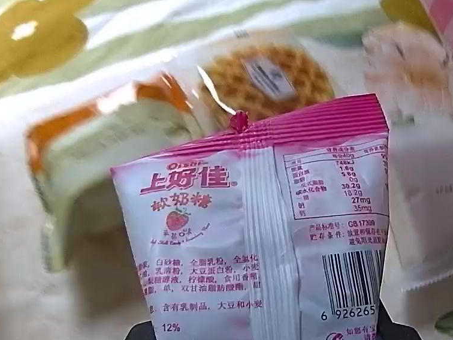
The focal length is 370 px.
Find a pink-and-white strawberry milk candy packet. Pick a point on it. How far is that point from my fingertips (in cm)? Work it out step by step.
Where the fingertips would meet: at (274, 298), depth ~ 13.1 cm
Pink-and-white strawberry milk candy packet: at (260, 231), depth ~ 9.6 cm
Forward = object depth - fingertip depth = 9.6 - 13.1 = -3.5 cm
Right of the fingertips ~ -0.4 cm
Down from the fingertips ~ -2.7 cm
Straight-line distance = sqrt(forward**2 + right**2 + down**2) = sqrt((-3.5)**2 + (-0.4)**2 + (-2.7)**2) = 4.4 cm
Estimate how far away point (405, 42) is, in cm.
28.5
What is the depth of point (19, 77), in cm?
44.1
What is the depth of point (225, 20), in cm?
52.7
